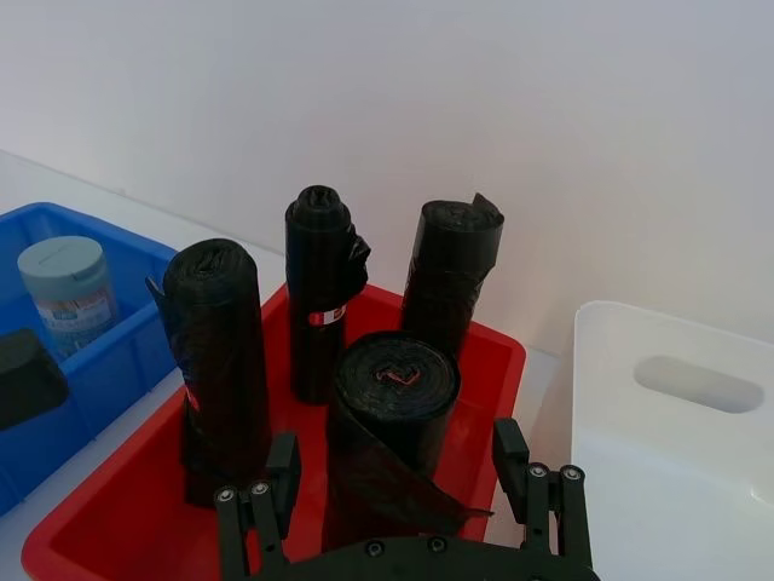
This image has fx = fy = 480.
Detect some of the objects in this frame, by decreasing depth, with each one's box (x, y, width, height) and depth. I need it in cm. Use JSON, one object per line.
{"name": "white plastic bin", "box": [531, 301, 243, 280], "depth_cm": 33.5}
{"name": "plastic jar", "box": [17, 236, 102, 121], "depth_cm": 30.9}
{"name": "blue plastic bin", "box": [0, 203, 175, 311], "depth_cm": 29.7}
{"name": "black trash bag roll", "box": [285, 185, 85, 219], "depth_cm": 27.0}
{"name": "black trash bag roll", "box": [402, 194, 102, 162], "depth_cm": 25.9}
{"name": "red plastic bin", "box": [22, 286, 504, 295], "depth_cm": 24.0}
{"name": "black trash bag roll", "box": [146, 238, 125, 269], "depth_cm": 19.3}
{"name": "black trash bag roll", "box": [323, 332, 167, 219], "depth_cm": 16.0}

